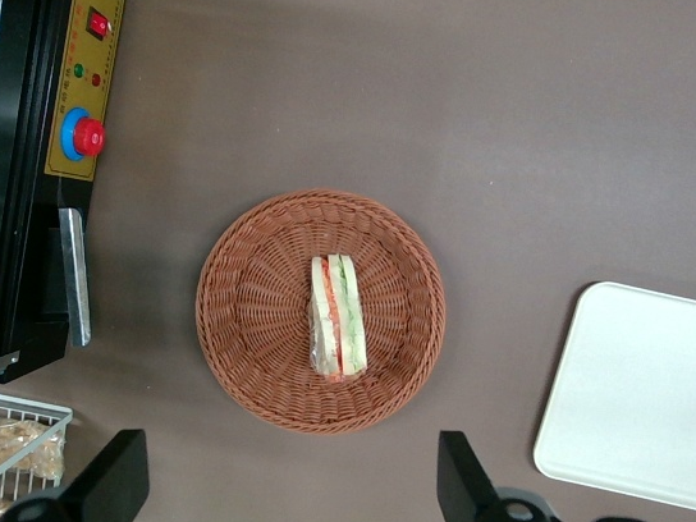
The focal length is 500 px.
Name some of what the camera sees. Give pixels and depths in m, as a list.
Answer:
- basket (241, 337): 0.625 m

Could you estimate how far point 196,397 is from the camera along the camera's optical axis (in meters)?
0.650

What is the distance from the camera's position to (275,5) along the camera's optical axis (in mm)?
595

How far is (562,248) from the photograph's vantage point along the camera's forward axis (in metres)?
0.616

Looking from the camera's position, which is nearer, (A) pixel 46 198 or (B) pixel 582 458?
(A) pixel 46 198

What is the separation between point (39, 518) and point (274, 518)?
64.6 cm

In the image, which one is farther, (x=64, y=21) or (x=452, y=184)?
(x=452, y=184)

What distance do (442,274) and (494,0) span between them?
1.066 feet

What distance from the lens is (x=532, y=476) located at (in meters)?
0.648

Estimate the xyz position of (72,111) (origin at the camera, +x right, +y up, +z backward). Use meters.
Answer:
(-0.295, 0.159, -0.524)

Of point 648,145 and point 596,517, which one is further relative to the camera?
point 596,517

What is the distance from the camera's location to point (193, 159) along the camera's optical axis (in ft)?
2.022

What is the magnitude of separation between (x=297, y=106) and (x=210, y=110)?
107 millimetres

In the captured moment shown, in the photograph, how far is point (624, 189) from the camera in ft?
1.990

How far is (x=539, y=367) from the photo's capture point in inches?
24.91

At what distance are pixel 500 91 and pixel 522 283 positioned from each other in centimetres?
23.3

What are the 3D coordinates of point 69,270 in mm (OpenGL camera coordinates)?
(-298, -10, -519)

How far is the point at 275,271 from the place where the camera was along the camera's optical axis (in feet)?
2.023
